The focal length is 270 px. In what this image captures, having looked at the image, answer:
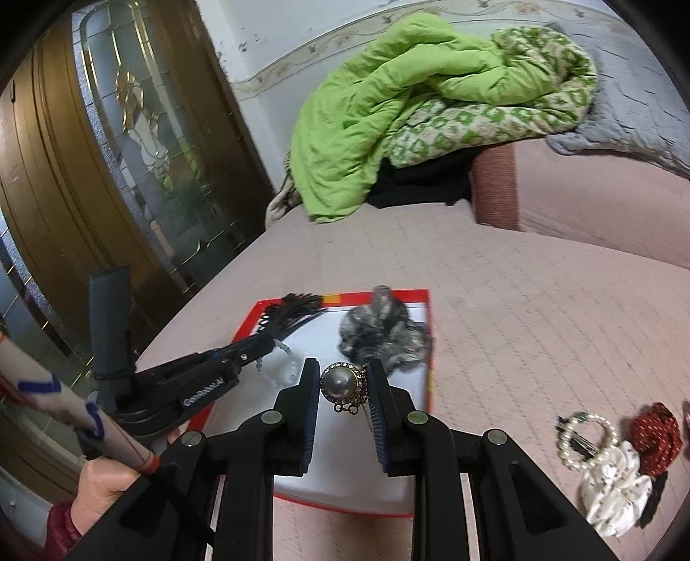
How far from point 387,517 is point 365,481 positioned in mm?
42

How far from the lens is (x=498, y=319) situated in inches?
11.51

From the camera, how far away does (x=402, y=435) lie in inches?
2.85

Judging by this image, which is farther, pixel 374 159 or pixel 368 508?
pixel 374 159

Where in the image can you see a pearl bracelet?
[582, 440]

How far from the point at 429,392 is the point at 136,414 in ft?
0.750

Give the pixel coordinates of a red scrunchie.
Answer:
[656,436]

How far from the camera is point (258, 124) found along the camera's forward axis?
920 millimetres

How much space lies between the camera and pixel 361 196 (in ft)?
1.971

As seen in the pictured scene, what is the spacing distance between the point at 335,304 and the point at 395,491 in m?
0.259

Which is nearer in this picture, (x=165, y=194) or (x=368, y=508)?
(x=368, y=508)

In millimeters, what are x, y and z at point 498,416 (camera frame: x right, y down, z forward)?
(155, 116, 206)

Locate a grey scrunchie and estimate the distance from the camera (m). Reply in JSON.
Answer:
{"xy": [384, 332], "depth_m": 0.266}

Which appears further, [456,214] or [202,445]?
[456,214]

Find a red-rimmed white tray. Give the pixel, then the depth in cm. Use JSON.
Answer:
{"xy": [345, 460], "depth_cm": 21.4}

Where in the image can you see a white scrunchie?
[617,483]

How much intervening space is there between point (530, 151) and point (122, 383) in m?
0.646

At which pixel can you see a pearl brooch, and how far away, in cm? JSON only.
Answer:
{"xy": [341, 384], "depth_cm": 11.2}

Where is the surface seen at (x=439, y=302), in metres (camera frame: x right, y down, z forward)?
(0.136, 0.006, 0.346)

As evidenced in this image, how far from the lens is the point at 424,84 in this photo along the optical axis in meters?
0.445

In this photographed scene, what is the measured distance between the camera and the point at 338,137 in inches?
21.10

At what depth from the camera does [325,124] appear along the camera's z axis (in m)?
0.562

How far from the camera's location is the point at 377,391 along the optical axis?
0.308 feet
